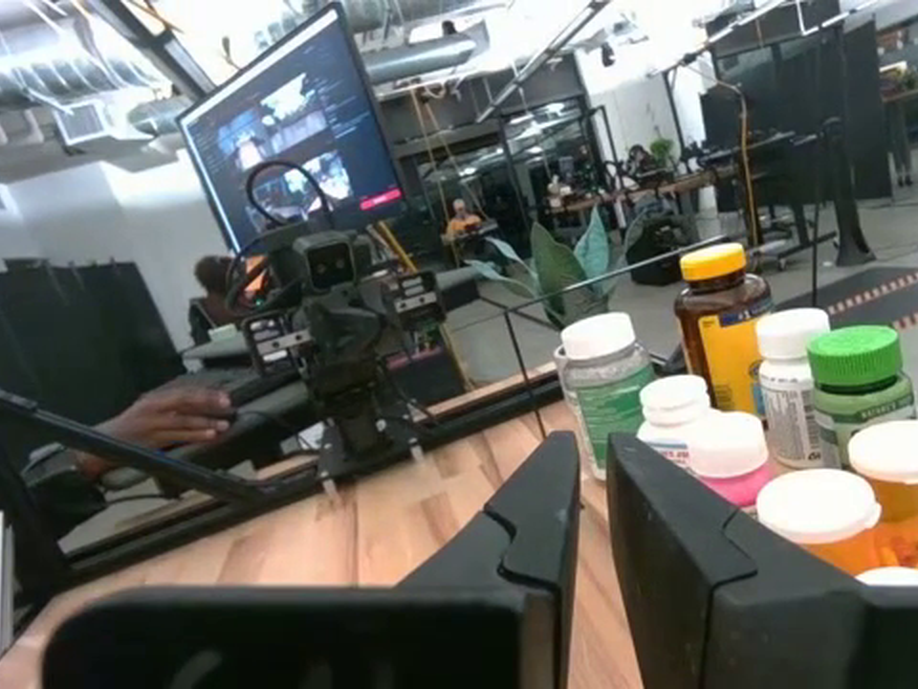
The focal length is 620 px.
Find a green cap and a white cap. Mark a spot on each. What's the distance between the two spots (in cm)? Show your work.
Green cap: at (855, 353), depth: about 30.5 cm
White cap: at (817, 506), depth: about 23.8 cm
Offset across the image: about 7.6 cm
Depth offset = 30.5 - 23.8 = 6.7 cm
Distance = sqrt(offset across the image^2 + depth offset^2) = sqrt(7.6^2 + 6.7^2) = 10.1 cm
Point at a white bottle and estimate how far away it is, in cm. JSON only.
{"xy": [786, 328], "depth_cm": 37.9}
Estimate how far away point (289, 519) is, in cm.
67.5
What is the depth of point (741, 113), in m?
4.138
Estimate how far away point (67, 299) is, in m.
4.044
